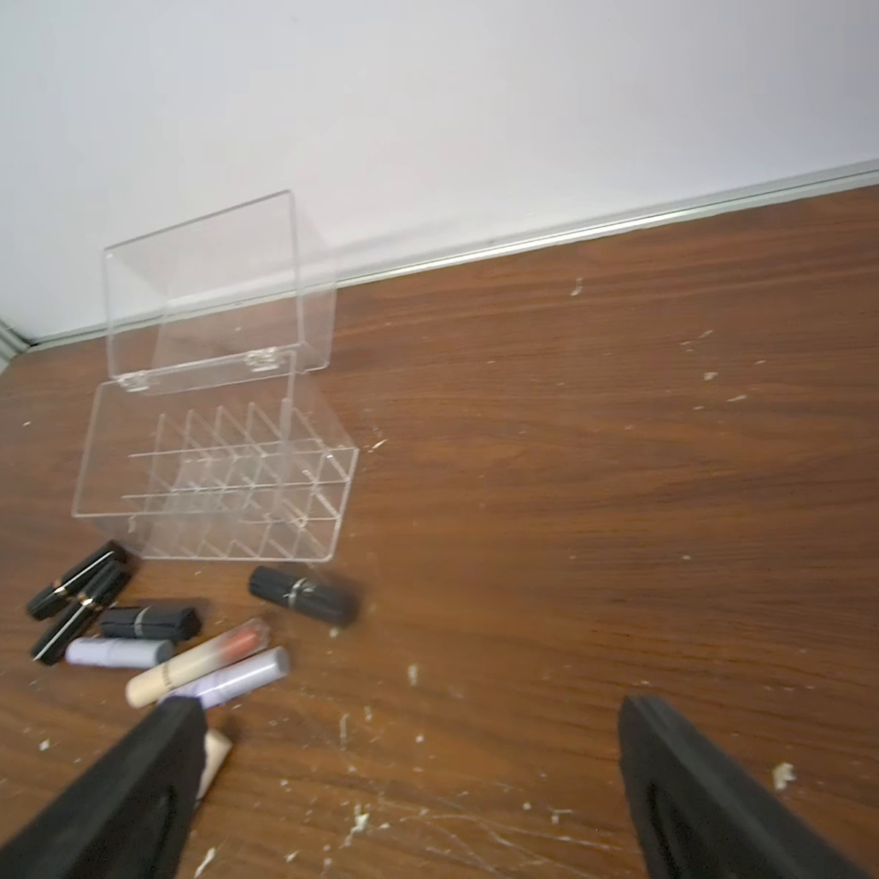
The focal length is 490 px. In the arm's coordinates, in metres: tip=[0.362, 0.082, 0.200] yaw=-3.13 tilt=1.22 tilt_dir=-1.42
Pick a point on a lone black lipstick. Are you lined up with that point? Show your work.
Lone black lipstick: pixel (304, 593)
Going straight down, the gripper lands at: (526, 830)
Error right in the image ≈ -0.116 m
Error up in the image ≈ 0.113 m
Image right, in the arm's axes = (cos(yaw), sin(yaw)) = (cos(-3.13), sin(-3.13)) = (-1.000, -0.012)
Image up, in the arm's axes = (-sin(yaw), cos(yaw)) = (0.012, -1.000)
Move = error right × image right + error up × image up = -0.116 × (-1.000, -0.012) + 0.113 × (0.012, -1.000) = (0.117, -0.112) m
Target = tip + move = (0.362, 0.082) + (0.117, -0.112) = (0.479, -0.030) m
Length of the move = √(0.117² + (-0.112)²) = 0.162 m
Lined up (within 0.02 m)? 0.162 ≥ 0.02, so no
